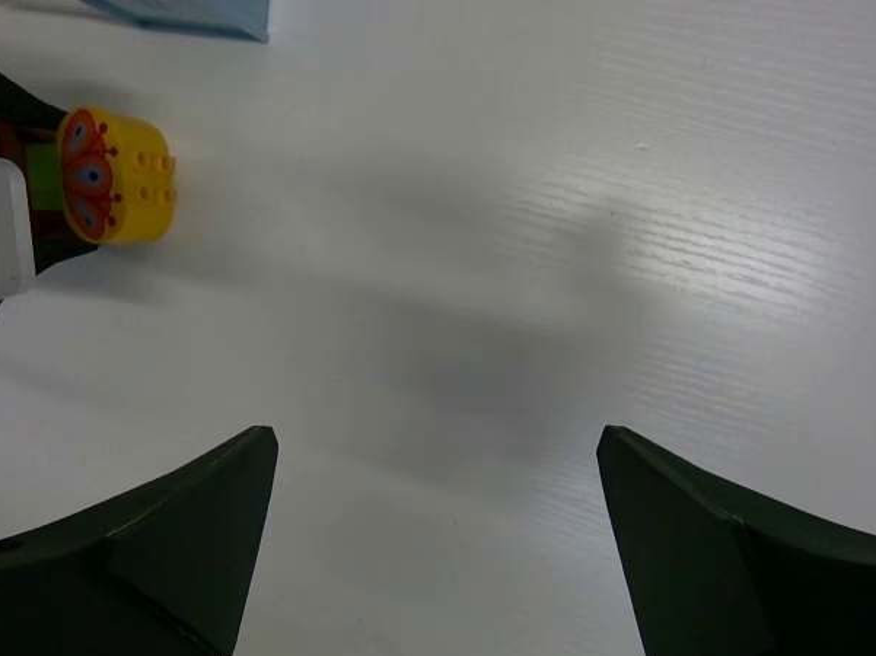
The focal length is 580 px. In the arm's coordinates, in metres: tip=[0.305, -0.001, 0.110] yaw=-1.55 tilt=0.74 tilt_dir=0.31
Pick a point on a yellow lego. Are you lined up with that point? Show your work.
Yellow lego: at (117, 164)
Where the gripper would land if lowered straight down: (506, 364)
Gap right in the picture: about -0.172 m
Gap up in the picture: about 0.093 m
Picture right, in the arm's axes = (cos(yaw), sin(yaw)) = (cos(-1.55), sin(-1.55)) = (0.021, -1.000)
Picture up, in the arm's axes = (-sin(yaw), cos(yaw)) = (1.000, 0.021)
Move = gap right * picture right + gap up * picture up = -0.172 * (0.021, -1.000) + 0.093 * (1.000, 0.021) = (0.089, 0.174) m
New position = tip + move = (0.305, -0.001) + (0.089, 0.174) = (0.394, 0.173) m
Distance to move = sqrt(0.089^2 + 0.174^2) = 0.195 m
Lined up (within 0.02 m)? 0.195 >= 0.02, so no
